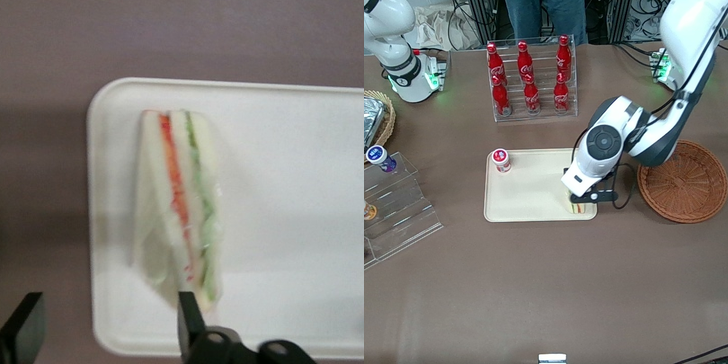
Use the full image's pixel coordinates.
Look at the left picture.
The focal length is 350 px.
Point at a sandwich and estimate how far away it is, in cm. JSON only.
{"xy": [181, 206], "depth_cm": 24.5}
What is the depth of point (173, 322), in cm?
34.9
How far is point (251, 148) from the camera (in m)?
0.29
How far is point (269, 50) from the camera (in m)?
0.26
